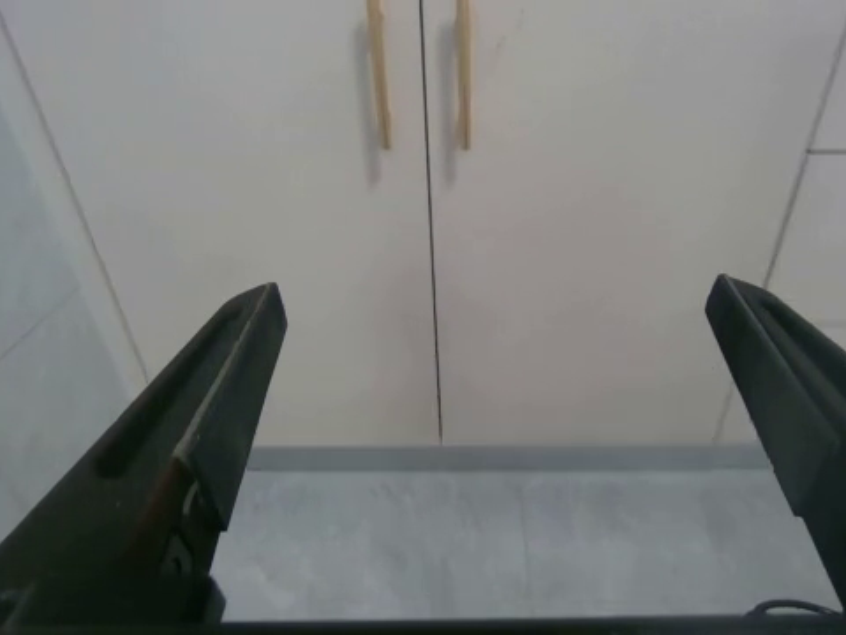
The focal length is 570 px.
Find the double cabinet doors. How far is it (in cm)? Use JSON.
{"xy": [601, 230], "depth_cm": 65.2}
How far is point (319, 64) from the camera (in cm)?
54.7
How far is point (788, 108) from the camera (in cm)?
57.7
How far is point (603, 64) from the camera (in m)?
0.55
